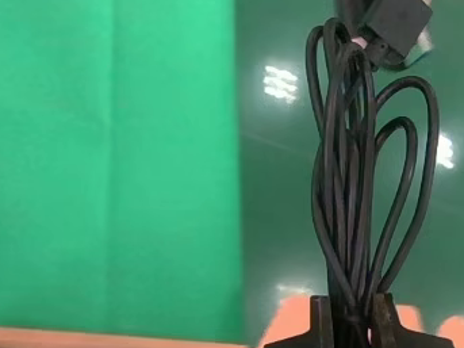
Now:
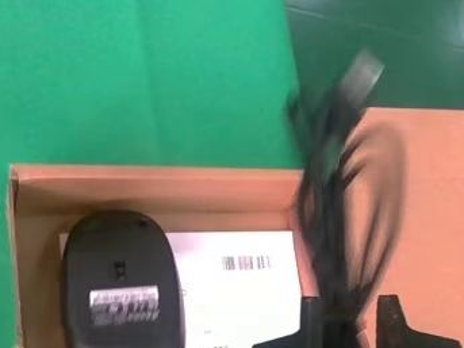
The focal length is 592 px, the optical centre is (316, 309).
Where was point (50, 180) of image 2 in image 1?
[2, 341]
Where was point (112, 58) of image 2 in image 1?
[75, 220]
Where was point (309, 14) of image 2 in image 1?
[258, 189]
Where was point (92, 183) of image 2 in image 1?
[36, 343]
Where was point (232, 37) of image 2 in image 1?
[186, 206]
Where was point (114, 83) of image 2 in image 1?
[72, 241]
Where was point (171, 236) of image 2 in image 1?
out of view
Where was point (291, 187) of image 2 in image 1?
out of view
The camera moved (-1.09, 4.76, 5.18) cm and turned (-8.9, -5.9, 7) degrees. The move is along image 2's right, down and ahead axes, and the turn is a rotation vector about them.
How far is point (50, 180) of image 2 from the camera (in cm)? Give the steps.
Same point in image 1: (2, 341)
Lens distortion: small
With the camera's turn undone = (2, 341) rotated by (8.9, 5.9, -7) degrees = (77, 282)
Disparity in y = 282 - 180 = 102 px
Pixels from centre = 282 - 309 = -27 px
Depth = (focal length * move down - pixels from centre * move ahead) / disparity = (592 * 4.76 - (-27) * 5.18) / 102 = (2817.92 - (-139.86)) / 102 = 2957.78 / 102 = 29.0 cm
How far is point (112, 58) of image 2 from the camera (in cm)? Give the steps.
Same point in image 1: (75, 220)
Lens distortion: small
With the camera's turn undone = (75, 220) rotated by (8.9, 5.9, -7) degrees = (123, 155)
Disparity in y = 155 - 58 = 97 px
Pixels from centre = 155 - 309 = -154 px
Depth = (focal length * move down - pixels from centre * move ahead) / disparity = (592 * 4.76 - (-154) * 5.18) / 97 = (2817.92 - (-797.72)) / 97 = 3615.64 / 97 = 37.3 cm
